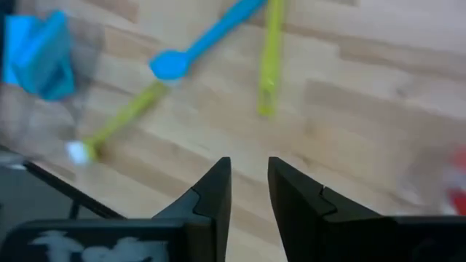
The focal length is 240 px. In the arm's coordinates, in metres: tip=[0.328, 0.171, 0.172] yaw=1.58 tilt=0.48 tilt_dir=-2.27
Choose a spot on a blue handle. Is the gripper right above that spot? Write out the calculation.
Blue handle: at (212, 37)
Where the gripper would land: (297, 137)
Offset right in the image ≈ -0.105 m
Offset up in the image ≈ 0.125 m
Image right, in the arm's axes = (cos(yaw), sin(yaw)) = (cos(1.58), sin(1.58)) = (-0.009, 1.000)
Image up, in the arm's axes = (-sin(yaw), cos(yaw)) = (-1.000, -0.009)
Move = offset right · image right + offset up · image up = -0.105 · (-0.009, 1.000) + 0.125 · (-1.000, -0.009) = (-0.124, -0.106) m
Target = tip + move = (0.328, 0.171) + (-0.124, -0.106) = (0.204, 0.065) m
Distance to move = √((-0.124)² + (-0.106)²) = 0.163 m
Lined up (within 0.02 m)? 0.163 ≥ 0.02, so no
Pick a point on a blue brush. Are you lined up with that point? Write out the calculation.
Blue brush: at (170, 64)
Where the gripper would land: (297, 137)
Offset right in the image ≈ -0.151 m
Offset up in the image ≈ 0.089 m
Image right, in the arm's axes = (cos(yaw), sin(yaw)) = (cos(1.58), sin(1.58)) = (-0.009, 1.000)
Image up, in the arm's axes = (-sin(yaw), cos(yaw)) = (-1.000, -0.009)
Move = offset right · image right + offset up · image up = -0.151 · (-0.009, 1.000) + 0.089 · (-1.000, -0.009) = (-0.088, -0.152) m
Target = tip + move = (0.328, 0.171) + (-0.088, -0.152) = (0.240, 0.019) m
Distance to move = √((-0.088)² + (-0.152)²) = 0.176 m
Lined up (within 0.02 m)? 0.176 ≥ 0.02, so no
